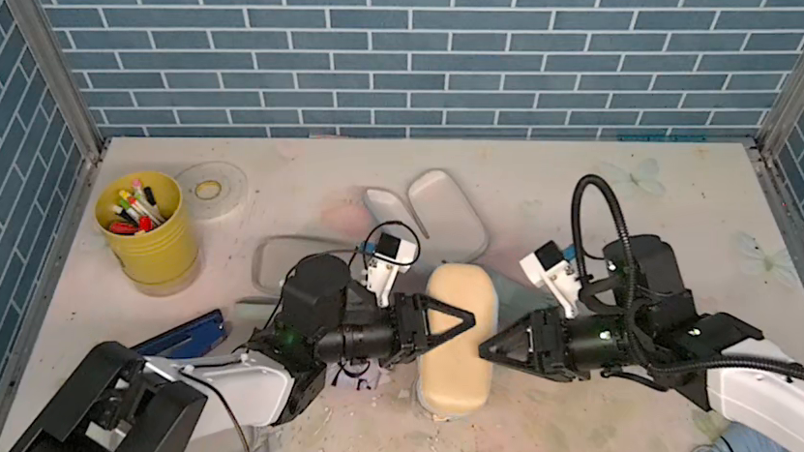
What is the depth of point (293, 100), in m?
1.21
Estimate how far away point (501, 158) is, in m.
1.23
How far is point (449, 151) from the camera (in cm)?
123.8
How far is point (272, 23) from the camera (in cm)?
108.6
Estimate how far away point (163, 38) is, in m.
1.11
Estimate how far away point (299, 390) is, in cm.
70.2
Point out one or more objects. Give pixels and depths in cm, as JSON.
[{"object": "clear tape roll", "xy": [211, 191], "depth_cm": 116.5}]
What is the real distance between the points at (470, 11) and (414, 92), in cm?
18.1
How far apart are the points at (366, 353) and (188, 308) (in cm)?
38.1
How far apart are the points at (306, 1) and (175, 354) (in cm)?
53.8
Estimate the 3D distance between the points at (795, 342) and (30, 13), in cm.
119.8
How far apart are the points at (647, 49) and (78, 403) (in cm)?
96.5
